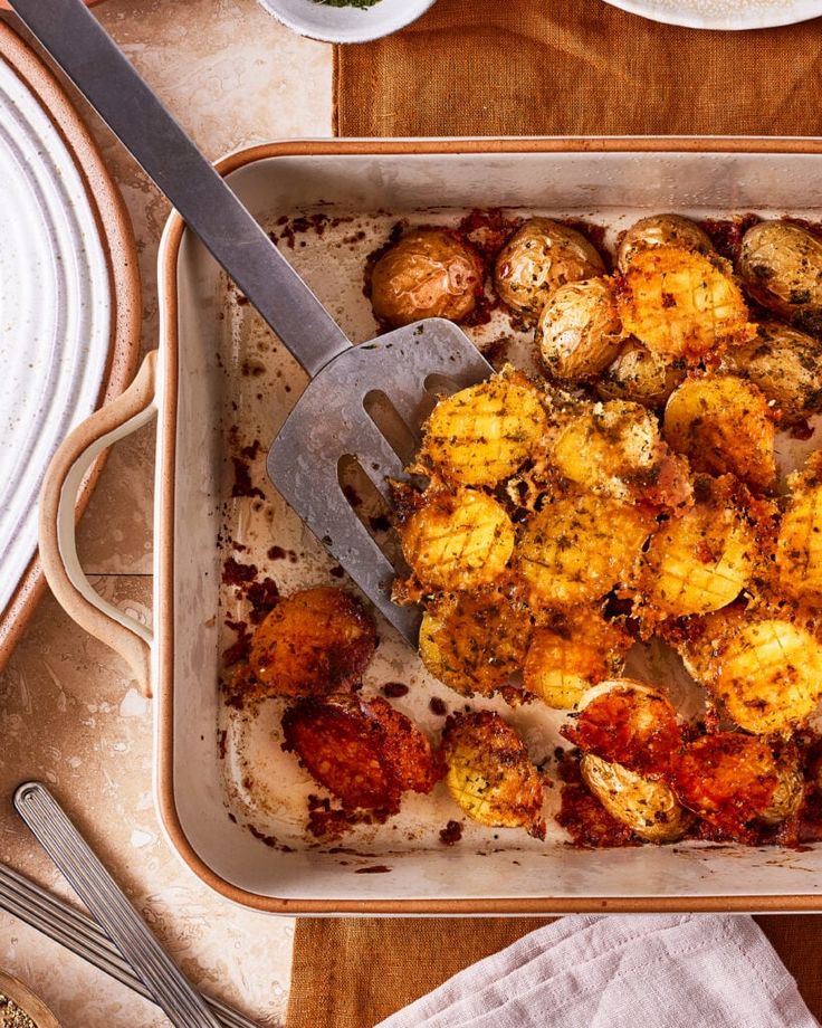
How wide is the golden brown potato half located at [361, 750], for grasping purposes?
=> About 3.5 cm.
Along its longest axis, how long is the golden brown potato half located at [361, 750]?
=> About 5.4 cm.
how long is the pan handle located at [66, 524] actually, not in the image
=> About 10.5 cm.
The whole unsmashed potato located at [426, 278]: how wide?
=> About 3.7 cm.
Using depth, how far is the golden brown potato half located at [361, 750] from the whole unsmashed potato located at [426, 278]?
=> About 15.4 cm.
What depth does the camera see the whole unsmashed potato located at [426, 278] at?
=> About 50.7 cm.
